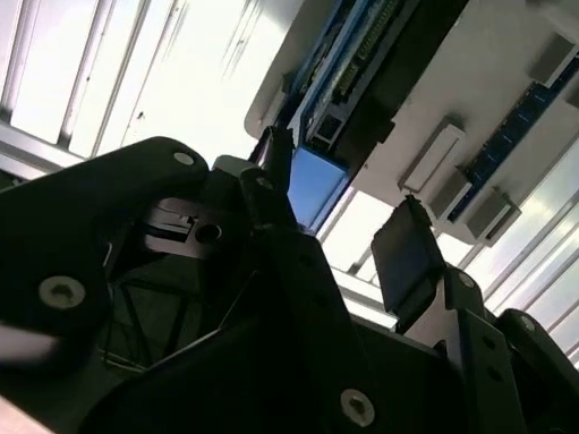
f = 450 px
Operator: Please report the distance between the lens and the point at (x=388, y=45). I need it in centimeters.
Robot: Approx. 14 cm
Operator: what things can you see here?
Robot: black gripper fingers, circuit boards, a grey plate with blocks, ribbed metal
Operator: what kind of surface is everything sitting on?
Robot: a shiny, ribbed metal surface
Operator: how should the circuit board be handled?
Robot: hold it gently by the edges and don't press on the components.
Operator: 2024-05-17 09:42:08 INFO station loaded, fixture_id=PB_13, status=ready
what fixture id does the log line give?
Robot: the log gives the fixture id as PB_13.
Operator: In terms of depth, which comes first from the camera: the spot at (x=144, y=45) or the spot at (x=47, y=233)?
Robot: The spot at (x=47, y=233)
